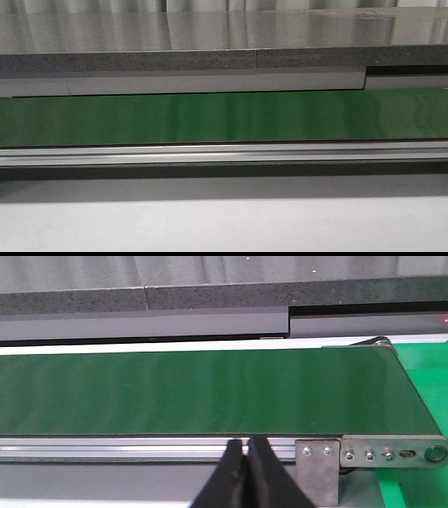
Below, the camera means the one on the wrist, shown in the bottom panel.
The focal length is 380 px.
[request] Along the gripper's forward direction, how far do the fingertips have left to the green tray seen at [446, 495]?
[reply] 6.3 in
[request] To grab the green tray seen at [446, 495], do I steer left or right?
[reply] right
